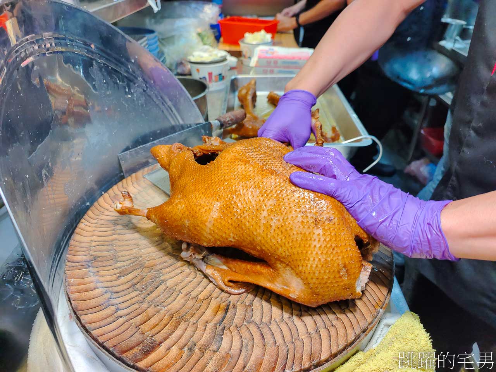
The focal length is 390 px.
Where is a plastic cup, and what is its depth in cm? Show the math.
Position in the image: (250, 50)
Edges: (241, 58), (272, 40)
Span in the image = sqrt((272 - 241)**2 + (58 - 40)**2) = 36 px
Real span ~ 10.1 cm
Depth = focal length * real span / span in the image = 390 * 10.1 / 36 = 109.4 cm
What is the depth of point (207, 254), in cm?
50.6
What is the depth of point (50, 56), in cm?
49.0
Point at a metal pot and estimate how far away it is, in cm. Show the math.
Position in the image: (197, 93)
Edges: (188, 77), (207, 115)
Span in the image = sqrt((207 - 188)**2 + (115 - 77)**2) = 42 px
Real span ~ 9.0 cm
Depth = focal length * real span / span in the image = 390 * 9.0 / 42 = 83.6 cm
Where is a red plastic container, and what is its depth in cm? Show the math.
Position in the image: (243, 26)
Edges: (220, 31), (278, 22)
Span in the image = sqrt((278 - 220)**2 + (31 - 22)**2) = 59 px
Real span ~ 18.7 cm
Depth = focal length * real span / span in the image = 390 * 18.7 / 59 = 123.6 cm
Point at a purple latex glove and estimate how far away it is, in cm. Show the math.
Position in the image: (373, 204)
Edges: (291, 152), (455, 259)
Span in the image = sqrt((455 - 291)**2 + (259 - 152)**2) = 196 px
Real span ~ 23.0 cm
Depth = focal length * real span / span in the image = 390 * 23.0 / 196 = 45.8 cm
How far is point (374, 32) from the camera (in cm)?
63.8
